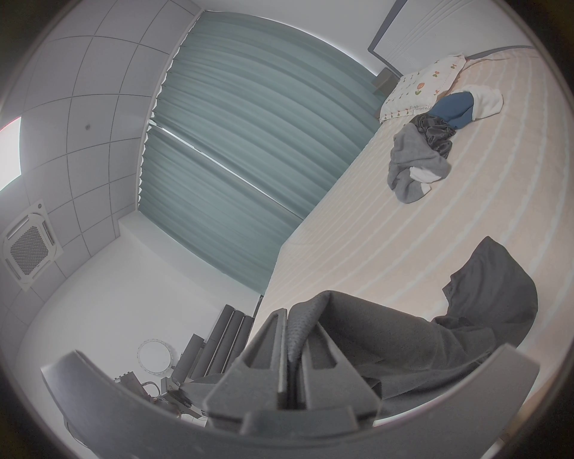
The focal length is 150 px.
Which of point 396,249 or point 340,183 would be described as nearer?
point 396,249

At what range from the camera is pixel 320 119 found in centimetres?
127.0

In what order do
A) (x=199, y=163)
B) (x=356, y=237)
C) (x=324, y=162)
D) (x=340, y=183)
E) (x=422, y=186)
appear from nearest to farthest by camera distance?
(x=422, y=186), (x=356, y=237), (x=340, y=183), (x=324, y=162), (x=199, y=163)

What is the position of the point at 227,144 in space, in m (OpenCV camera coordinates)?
(-0.646, -0.940, 1.506)

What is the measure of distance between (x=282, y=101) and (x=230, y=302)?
276.6 cm

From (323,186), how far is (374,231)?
3.994ft

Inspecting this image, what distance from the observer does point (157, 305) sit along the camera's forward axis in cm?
176.4

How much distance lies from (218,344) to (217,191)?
6.639 feet

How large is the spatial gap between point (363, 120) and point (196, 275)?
3.016m

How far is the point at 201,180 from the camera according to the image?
1759 mm

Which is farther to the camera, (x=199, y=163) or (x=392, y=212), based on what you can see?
(x=199, y=163)

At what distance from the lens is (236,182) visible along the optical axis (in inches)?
67.17

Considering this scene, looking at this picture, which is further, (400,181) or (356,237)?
(356,237)

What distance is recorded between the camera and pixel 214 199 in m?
1.867

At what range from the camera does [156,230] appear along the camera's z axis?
7.337 ft

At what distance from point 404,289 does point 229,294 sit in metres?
2.575

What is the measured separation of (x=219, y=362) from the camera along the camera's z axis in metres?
1.502

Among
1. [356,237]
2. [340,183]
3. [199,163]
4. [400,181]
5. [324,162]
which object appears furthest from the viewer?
[199,163]

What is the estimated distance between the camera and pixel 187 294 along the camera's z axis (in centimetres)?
212.5

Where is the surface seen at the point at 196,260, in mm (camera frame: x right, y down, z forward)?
(-1541, 519, 2391)

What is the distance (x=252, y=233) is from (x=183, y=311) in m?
1.655

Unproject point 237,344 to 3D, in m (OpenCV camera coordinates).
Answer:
(-0.686, 1.617, 1.821)

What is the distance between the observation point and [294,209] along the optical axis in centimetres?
176.9
